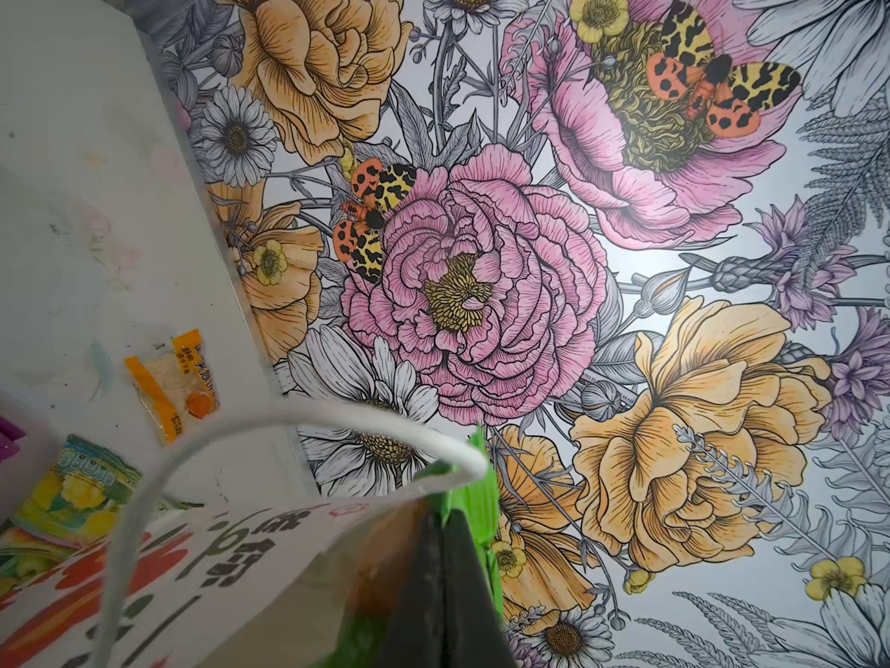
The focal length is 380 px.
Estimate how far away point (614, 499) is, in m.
0.515
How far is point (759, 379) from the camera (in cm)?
45.8
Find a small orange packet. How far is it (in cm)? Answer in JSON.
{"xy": [174, 381], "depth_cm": 38.9}
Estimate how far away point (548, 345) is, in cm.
49.9
